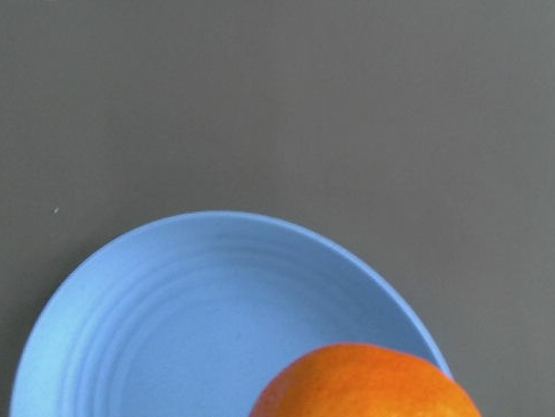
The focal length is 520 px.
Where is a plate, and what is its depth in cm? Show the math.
Position in the image: (173, 325)
Endpoints: (39, 318), (418, 318)
Size in pixels = 418 - 39 = 379 px
Real size: about 18.7 cm
Distance from the camera = focal length * real size / size in pixels = 520 * 18.7 / 379 = 25.7 cm
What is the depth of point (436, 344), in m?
0.261
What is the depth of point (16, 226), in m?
0.310
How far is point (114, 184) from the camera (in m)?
0.300
